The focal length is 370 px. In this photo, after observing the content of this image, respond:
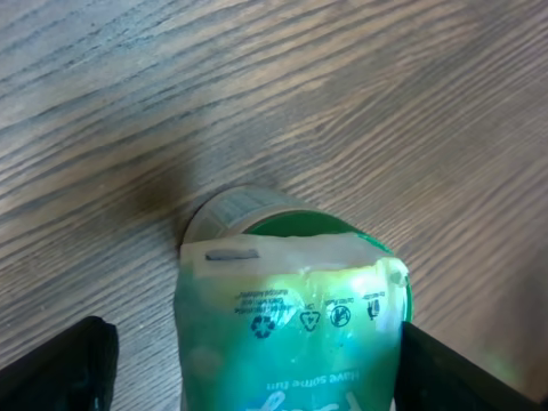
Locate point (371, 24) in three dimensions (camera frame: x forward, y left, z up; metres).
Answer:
(0.190, -0.049, 0.092)

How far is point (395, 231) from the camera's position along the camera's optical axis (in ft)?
0.74

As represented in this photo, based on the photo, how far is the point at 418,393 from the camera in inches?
3.25

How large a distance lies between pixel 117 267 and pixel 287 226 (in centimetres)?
9.4

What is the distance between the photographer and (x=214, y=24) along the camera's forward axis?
0.16 metres

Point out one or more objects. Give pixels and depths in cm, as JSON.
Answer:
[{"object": "green pouch", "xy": [295, 331], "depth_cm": 7.5}]

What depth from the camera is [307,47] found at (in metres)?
0.18

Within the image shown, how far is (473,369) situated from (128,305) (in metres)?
0.15

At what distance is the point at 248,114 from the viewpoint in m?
0.18

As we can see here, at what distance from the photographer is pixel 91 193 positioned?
0.16 meters

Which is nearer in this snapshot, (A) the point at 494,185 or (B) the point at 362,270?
(B) the point at 362,270

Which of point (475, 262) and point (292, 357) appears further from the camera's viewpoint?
point (475, 262)

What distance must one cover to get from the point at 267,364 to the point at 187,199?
0.375 ft

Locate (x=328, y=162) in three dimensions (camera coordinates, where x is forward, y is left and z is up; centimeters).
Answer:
(19.9, -2.8, 2.3)

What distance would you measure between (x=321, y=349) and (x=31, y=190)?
5.44 inches

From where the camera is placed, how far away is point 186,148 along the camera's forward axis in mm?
170

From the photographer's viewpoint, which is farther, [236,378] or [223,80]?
[223,80]

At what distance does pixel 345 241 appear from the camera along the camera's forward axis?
0.09 meters
